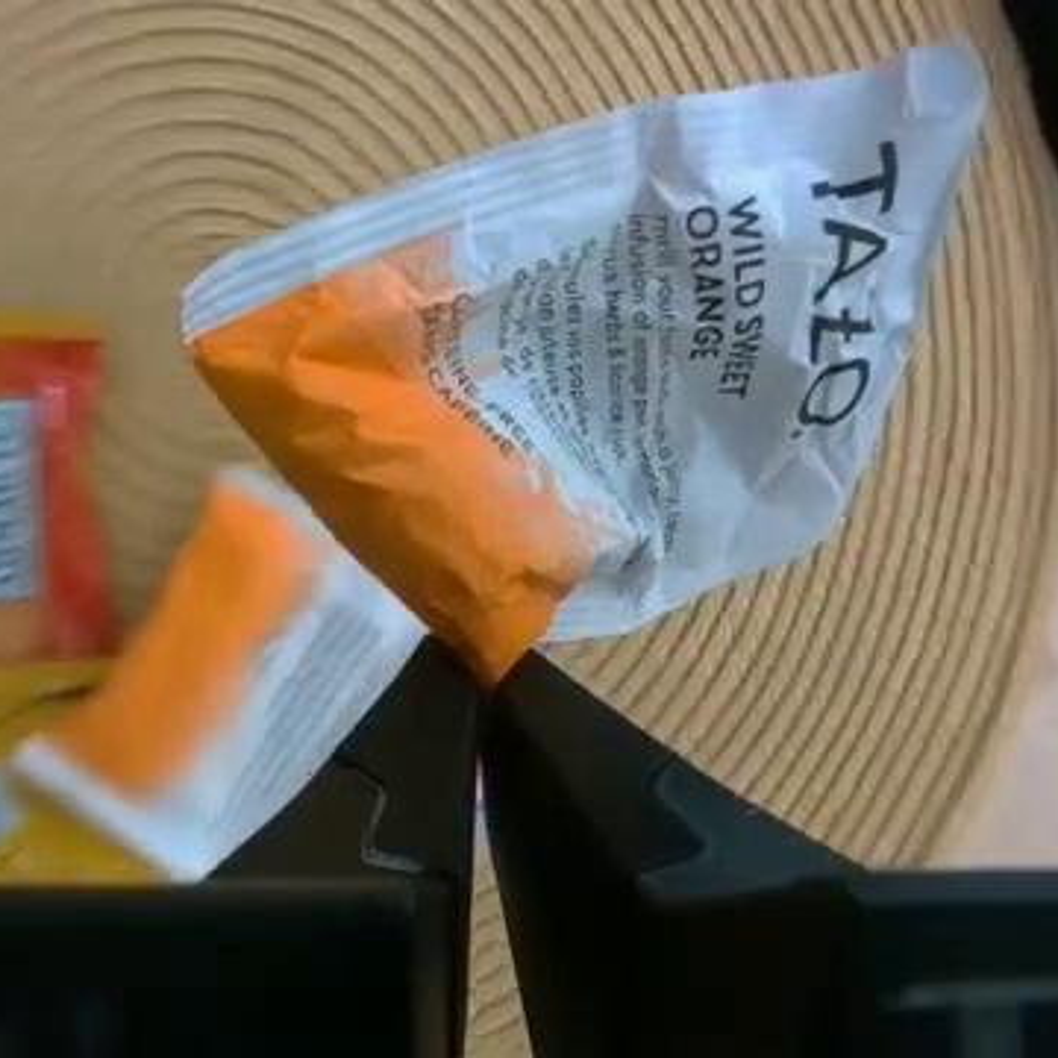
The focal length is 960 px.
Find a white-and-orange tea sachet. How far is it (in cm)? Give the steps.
Pixel: (642, 351)
Endpoints: (557, 131), (724, 583)
Apparent span = √((724 - 557)² + (583 - 131)²) = 482 px
Real span ≈ 4.9 cm
Distance = focal length · real span / apparent span = 960 · 4.9 / 482 = 9.8 cm
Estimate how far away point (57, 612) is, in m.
0.163
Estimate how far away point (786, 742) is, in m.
0.198
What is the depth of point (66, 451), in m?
0.163
